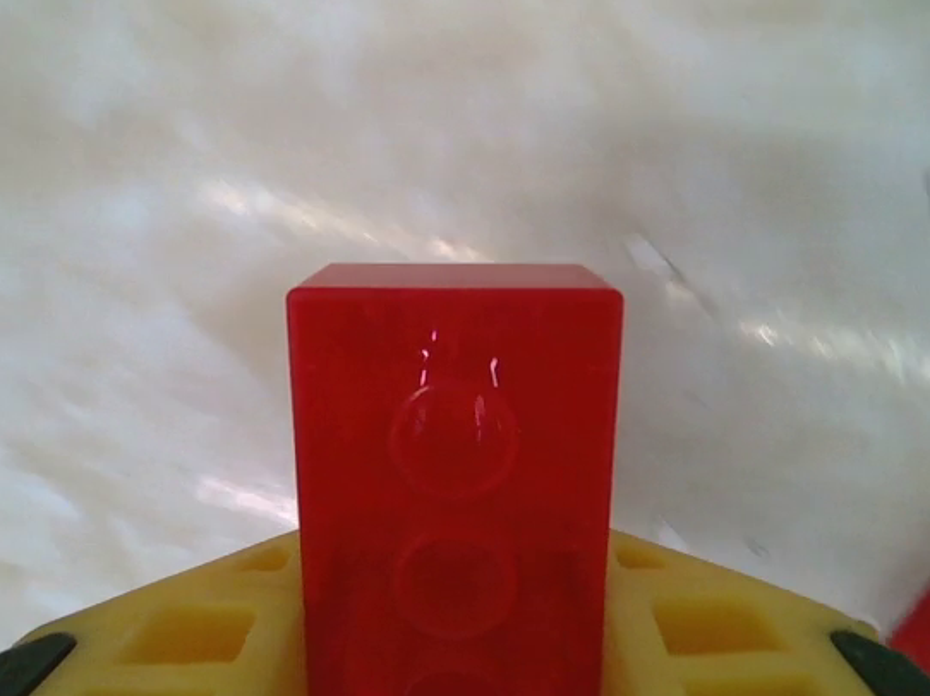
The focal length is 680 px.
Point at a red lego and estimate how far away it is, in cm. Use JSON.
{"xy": [457, 386], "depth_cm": 6.3}
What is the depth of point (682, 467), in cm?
12.7
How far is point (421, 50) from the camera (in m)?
0.132
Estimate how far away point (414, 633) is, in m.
0.067
